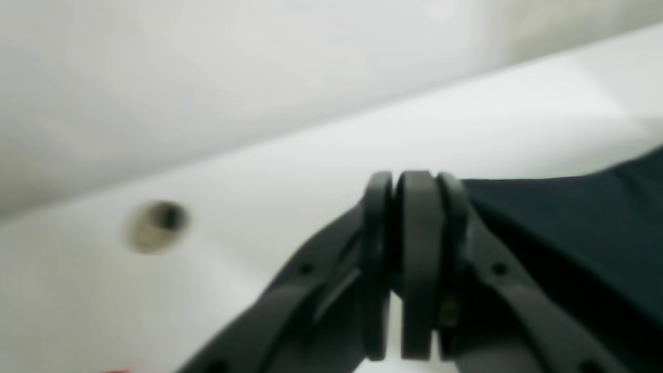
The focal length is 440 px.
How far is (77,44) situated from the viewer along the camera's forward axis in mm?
503

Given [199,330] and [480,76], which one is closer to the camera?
[199,330]

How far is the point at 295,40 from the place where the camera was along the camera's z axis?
521mm

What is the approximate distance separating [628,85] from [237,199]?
45.0 cm

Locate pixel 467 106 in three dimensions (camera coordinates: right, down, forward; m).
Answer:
(0.158, -0.092, 0.499)

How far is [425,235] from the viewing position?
94 millimetres

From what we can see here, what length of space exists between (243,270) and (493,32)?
406 mm

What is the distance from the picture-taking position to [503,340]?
7.2 centimetres

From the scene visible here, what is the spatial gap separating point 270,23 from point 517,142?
0.967 ft

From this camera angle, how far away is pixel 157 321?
16.62 inches

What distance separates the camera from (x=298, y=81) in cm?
54.6

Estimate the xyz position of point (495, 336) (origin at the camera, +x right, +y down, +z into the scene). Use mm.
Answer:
(30, 28, 75)

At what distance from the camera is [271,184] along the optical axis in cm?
50.1

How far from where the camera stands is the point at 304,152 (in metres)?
0.52

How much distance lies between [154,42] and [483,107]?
0.36 m

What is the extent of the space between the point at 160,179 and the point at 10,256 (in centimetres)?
17.2

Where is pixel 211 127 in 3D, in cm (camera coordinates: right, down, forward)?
(-13.8, -6.8, 56.7)

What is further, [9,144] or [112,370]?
[9,144]

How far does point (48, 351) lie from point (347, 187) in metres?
0.31

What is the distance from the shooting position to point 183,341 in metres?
0.40
